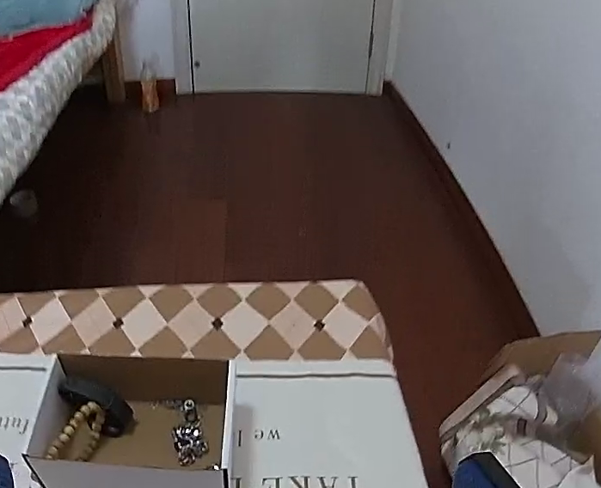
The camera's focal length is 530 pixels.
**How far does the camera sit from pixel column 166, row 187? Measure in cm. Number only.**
166.5

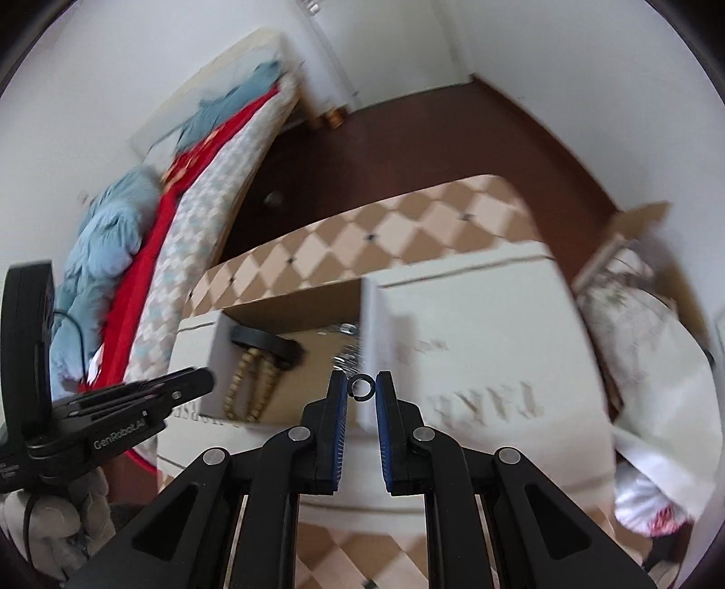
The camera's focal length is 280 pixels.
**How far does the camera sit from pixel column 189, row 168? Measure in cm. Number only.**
98.5

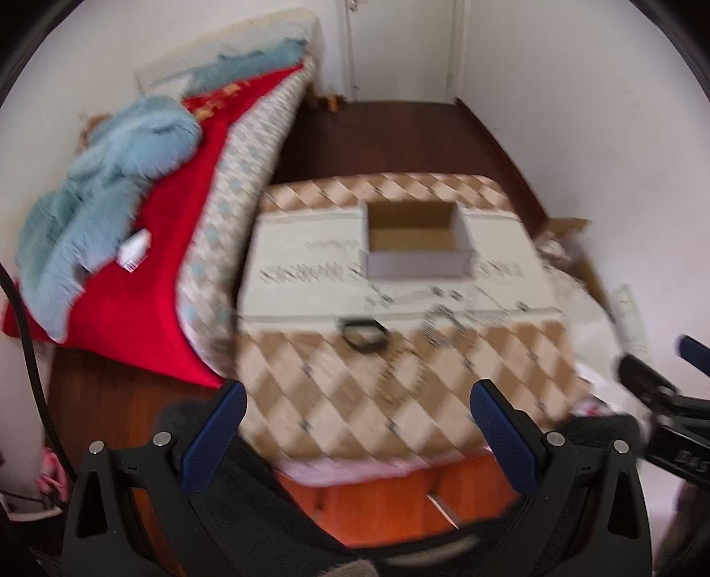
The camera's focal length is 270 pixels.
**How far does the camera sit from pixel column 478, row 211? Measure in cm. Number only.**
53.1

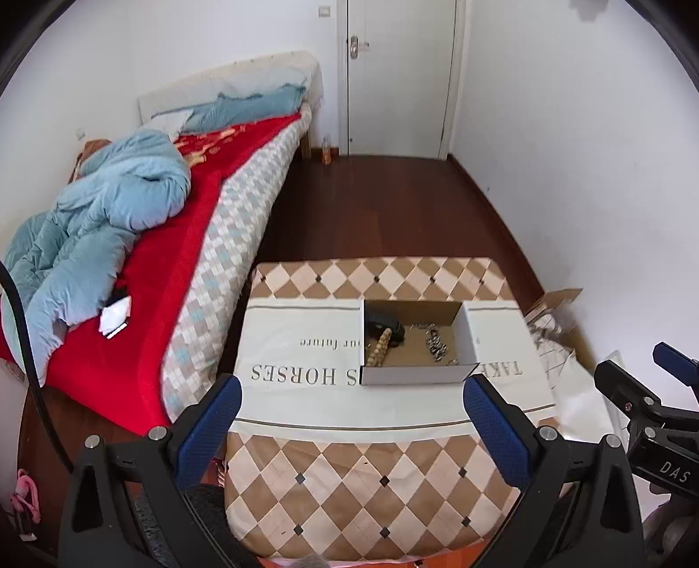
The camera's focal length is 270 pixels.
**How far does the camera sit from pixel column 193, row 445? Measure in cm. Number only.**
6.5

